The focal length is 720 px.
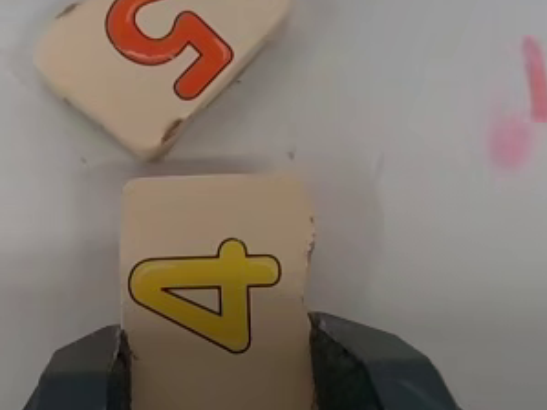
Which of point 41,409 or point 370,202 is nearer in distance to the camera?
point 41,409

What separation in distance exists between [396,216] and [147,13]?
0.050 metres

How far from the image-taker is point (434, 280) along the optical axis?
0.114m

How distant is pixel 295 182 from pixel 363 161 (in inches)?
0.78

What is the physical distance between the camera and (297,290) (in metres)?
0.099

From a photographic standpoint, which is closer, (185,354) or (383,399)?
(383,399)

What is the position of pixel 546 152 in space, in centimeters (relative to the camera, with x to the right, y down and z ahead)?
(4.2, -0.8, 12.1)

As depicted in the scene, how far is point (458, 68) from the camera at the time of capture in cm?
12.4

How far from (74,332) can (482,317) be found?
61mm

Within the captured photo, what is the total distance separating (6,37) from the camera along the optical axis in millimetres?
119

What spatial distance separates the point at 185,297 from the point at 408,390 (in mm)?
34

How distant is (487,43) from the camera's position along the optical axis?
12.6 cm

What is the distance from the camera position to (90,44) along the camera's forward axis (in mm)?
114

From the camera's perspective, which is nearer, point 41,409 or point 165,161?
point 41,409

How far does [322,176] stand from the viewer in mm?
117

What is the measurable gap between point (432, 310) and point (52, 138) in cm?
6.5

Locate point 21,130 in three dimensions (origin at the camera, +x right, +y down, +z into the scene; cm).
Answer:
(-4.1, -1.2, 11.4)

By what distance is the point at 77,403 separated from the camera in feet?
0.235

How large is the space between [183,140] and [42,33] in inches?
1.21

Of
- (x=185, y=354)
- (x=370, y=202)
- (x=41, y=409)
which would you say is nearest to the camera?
(x=41, y=409)

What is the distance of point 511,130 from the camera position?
0.122m

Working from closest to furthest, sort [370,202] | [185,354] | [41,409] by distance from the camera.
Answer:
[41,409], [185,354], [370,202]

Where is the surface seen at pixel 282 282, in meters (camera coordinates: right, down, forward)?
(0.001, 0.011, 0.099)
